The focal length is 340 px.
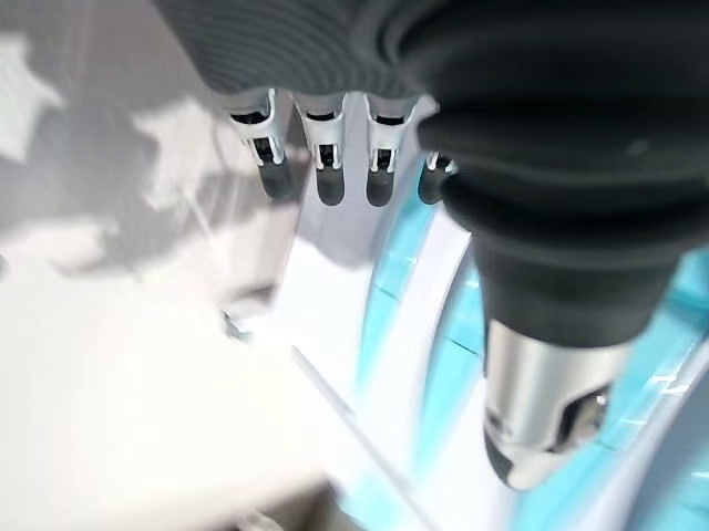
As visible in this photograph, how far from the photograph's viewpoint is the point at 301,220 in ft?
1.745

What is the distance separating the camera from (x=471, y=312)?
0.296m

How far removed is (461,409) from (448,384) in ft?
0.077

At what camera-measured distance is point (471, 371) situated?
292mm

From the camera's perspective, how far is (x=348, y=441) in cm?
48.0

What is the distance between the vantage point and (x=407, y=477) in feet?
1.117

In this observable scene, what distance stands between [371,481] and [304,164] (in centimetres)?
54.2

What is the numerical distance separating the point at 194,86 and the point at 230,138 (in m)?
0.084

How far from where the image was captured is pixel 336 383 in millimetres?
435

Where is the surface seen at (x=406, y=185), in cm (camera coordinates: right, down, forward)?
(6.2, -11.7, 37.1)

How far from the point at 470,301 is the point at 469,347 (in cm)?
4.0

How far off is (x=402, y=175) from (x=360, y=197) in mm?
69

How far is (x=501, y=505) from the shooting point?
0.269 m

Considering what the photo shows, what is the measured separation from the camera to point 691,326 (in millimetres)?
201

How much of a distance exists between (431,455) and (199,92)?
0.586 metres

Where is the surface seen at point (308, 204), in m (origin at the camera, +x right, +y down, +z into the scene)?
(-0.063, -0.136, 0.523)

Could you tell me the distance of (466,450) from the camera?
0.960ft

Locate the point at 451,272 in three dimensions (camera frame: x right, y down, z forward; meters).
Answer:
(0.095, -0.018, 0.314)
